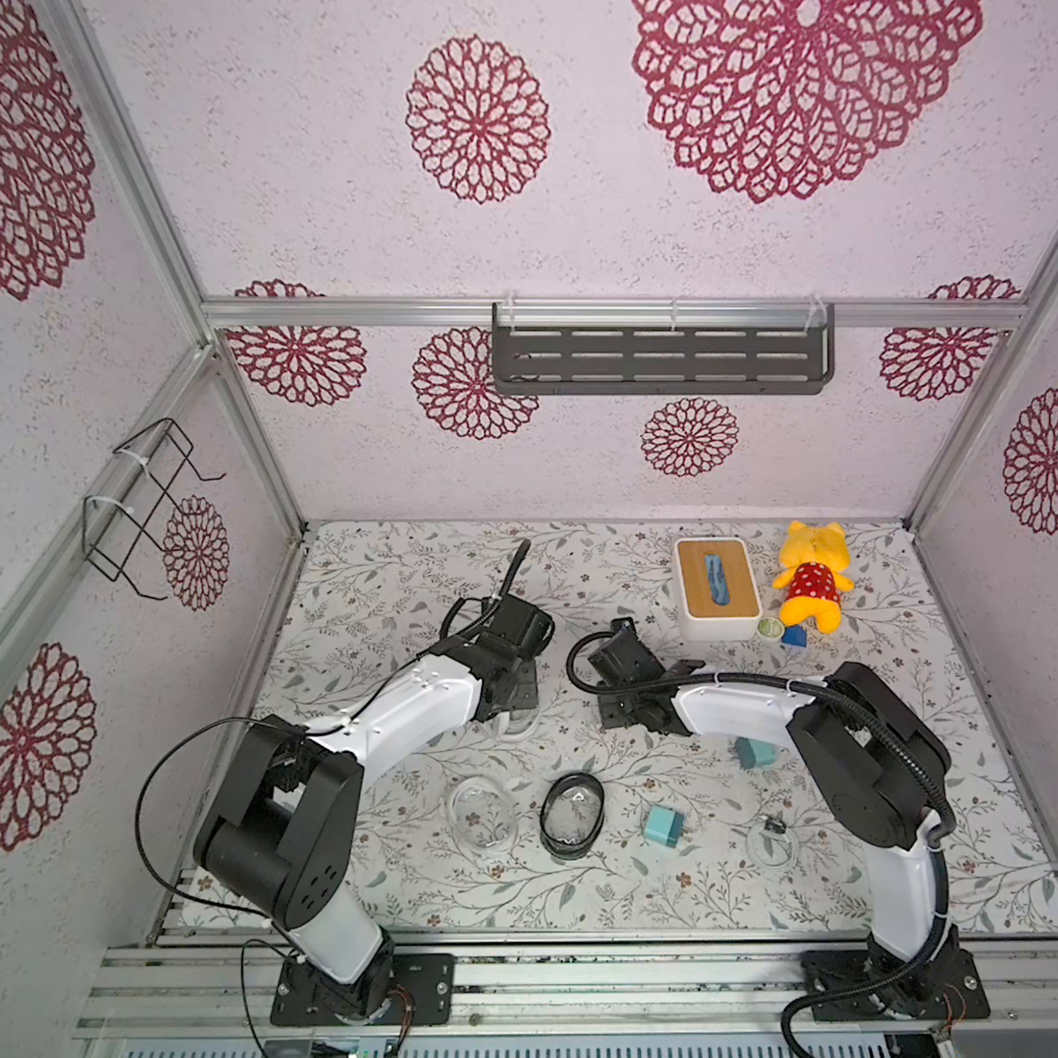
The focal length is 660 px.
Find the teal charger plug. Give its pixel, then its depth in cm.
(664, 824), 86.1 cm
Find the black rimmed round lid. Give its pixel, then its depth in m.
(572, 808), 0.893 m
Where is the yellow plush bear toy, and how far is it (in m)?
(813, 581), 1.064 m
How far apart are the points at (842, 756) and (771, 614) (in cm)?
59.7
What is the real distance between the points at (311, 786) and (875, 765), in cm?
42.9
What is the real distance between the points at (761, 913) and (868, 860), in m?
0.27
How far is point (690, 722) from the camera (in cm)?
70.0
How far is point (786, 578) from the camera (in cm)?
110.3
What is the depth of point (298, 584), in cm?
116.9
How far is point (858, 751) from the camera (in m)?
0.53
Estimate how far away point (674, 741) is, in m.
0.95
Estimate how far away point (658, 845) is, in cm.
85.6
